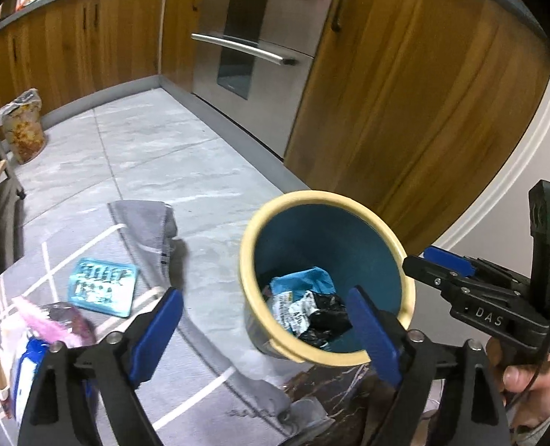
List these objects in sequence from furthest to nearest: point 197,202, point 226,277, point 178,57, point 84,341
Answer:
point 178,57
point 197,202
point 226,277
point 84,341

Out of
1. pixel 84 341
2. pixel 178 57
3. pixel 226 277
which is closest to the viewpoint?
pixel 84 341

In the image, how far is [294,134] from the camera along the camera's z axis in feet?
1.903

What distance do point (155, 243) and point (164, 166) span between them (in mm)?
435

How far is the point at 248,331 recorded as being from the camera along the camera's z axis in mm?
438

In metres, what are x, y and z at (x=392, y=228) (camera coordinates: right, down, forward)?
(0.267, 0.012, 0.477)

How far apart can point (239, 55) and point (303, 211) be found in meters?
0.566

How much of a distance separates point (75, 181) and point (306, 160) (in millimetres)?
783

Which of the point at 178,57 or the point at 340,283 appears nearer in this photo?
the point at 340,283

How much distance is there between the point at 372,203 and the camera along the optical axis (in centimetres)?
49.2

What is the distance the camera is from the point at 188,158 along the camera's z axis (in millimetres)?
752

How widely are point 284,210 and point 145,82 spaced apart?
1332mm

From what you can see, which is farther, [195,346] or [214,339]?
[214,339]

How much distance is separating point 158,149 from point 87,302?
2.293 feet

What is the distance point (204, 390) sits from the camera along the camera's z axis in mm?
184

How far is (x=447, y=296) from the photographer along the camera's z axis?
5.04 inches

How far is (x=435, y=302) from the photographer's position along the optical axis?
1.081ft

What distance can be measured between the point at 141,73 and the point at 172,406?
1.494 meters

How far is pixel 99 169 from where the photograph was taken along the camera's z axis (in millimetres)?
633

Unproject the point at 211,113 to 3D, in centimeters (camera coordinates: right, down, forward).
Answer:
(-25.7, -45.2, 84.6)

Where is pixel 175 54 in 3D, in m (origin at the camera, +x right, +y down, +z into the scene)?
(-0.480, -0.849, 0.836)

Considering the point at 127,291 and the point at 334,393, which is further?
the point at 334,393

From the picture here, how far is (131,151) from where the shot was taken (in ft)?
2.354
